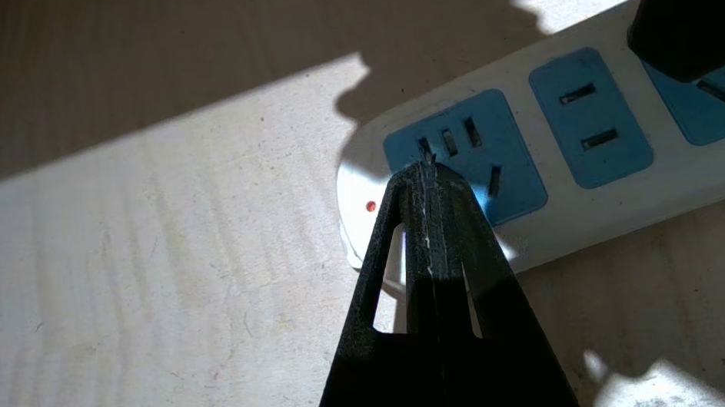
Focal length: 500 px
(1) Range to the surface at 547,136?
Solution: 11.9 cm
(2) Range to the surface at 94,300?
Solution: 18.2 cm
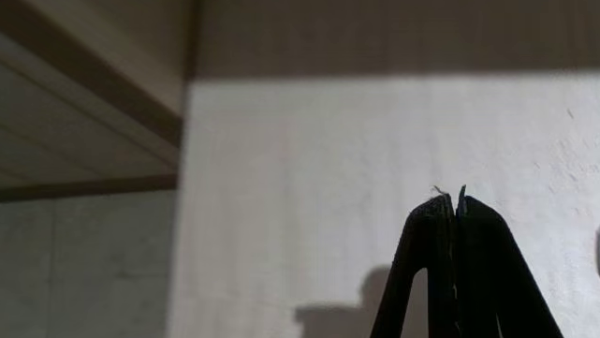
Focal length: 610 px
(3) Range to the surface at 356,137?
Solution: 21.7 cm
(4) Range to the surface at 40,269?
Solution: 102.3 cm
